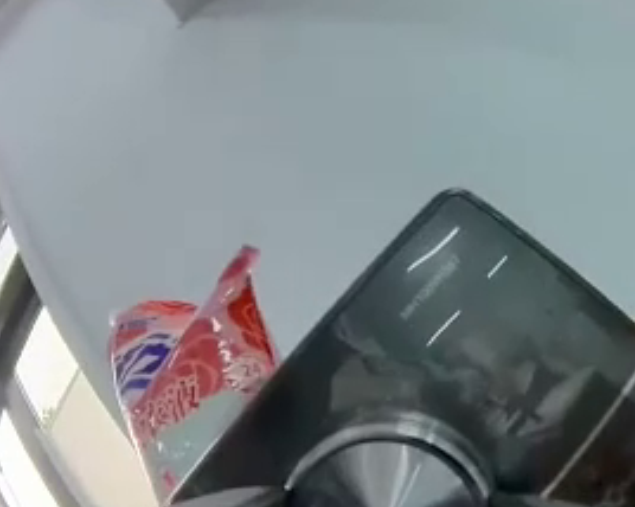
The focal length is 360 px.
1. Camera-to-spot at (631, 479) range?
I'd say 7.5 cm.
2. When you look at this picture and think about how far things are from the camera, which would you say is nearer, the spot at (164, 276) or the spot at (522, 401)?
That would be the spot at (522, 401).
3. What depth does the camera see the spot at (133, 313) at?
Depth: 38.3 cm.
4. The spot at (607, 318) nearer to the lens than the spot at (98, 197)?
yes
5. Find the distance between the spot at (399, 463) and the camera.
It's 8.0 cm away.
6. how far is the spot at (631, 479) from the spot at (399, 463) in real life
About 8.7 cm.
